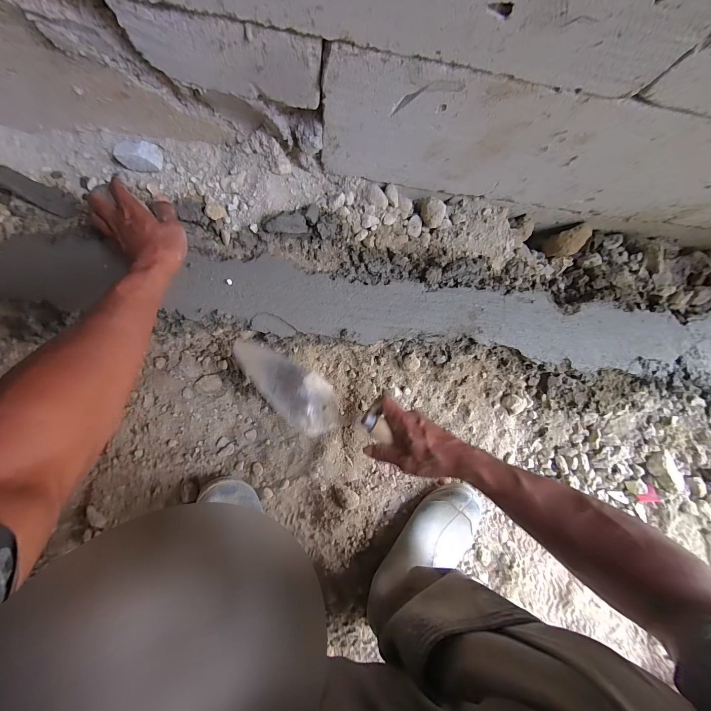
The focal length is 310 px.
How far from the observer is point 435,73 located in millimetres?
286

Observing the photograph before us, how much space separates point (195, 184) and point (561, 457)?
2.488ft

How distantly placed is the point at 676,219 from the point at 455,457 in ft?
1.88

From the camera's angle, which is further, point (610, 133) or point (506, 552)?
point (506, 552)

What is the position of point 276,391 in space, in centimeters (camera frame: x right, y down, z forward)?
(-10.1, 4.6, 38.9)

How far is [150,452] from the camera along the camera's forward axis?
0.49m

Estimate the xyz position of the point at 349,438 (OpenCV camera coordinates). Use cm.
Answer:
(-1.0, 14.3, 52.4)

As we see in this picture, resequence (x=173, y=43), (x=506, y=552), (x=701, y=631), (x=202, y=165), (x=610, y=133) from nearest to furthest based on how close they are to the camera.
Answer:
1. (x=701, y=631)
2. (x=173, y=43)
3. (x=610, y=133)
4. (x=202, y=165)
5. (x=506, y=552)

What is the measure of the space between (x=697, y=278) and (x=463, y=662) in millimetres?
809

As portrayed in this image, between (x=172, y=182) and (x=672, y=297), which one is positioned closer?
(x=172, y=182)

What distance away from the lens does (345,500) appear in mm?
502

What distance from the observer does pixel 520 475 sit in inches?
13.25

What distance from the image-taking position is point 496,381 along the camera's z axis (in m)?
0.55

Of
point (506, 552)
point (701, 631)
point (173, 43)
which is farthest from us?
point (506, 552)

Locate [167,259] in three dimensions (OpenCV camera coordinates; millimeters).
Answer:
(-220, -113, 358)

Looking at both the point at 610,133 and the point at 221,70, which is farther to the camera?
the point at 610,133

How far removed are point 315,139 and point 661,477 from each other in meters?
0.85

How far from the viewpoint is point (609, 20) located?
9.11 inches

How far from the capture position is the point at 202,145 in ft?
1.38

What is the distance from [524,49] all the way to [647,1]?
0.08 meters

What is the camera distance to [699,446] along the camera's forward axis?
24.20 inches

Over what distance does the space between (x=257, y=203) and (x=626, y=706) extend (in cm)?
57.7

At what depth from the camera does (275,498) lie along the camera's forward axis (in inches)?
19.88
